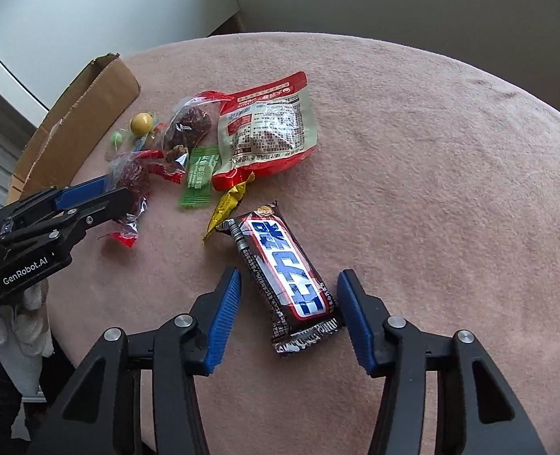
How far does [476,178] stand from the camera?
11.9cm

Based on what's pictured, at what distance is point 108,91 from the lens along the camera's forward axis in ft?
0.678

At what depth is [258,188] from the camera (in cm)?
15.5

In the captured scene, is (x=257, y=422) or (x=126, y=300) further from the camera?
(x=126, y=300)

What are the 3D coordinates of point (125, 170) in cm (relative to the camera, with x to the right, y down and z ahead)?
(-11.4, -4.0, 15.2)

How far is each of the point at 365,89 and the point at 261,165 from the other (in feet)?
0.344

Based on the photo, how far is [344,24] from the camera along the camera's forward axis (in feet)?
1.617

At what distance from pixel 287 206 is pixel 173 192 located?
0.293 ft

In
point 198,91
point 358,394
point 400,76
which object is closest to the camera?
point 358,394

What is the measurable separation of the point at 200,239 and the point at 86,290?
0.132m

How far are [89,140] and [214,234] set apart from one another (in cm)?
23.5

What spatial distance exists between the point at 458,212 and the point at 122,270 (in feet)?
0.765

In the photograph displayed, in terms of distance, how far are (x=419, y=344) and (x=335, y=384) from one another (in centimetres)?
6.2

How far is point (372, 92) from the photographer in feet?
0.521

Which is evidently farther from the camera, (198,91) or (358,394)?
(198,91)

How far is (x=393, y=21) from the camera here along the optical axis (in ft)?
1.359

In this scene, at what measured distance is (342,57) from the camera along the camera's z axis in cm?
18.0

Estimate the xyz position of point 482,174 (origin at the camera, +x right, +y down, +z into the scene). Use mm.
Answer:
(134, -32, 119)

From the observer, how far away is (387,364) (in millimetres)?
63

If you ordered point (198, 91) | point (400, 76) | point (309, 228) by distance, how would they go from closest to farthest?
point (309, 228), point (400, 76), point (198, 91)

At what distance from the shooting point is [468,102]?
0.135 m

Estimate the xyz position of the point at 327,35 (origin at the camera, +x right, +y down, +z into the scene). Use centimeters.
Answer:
(4.9, -19.8, 19.5)

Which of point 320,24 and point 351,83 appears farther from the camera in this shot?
point 320,24
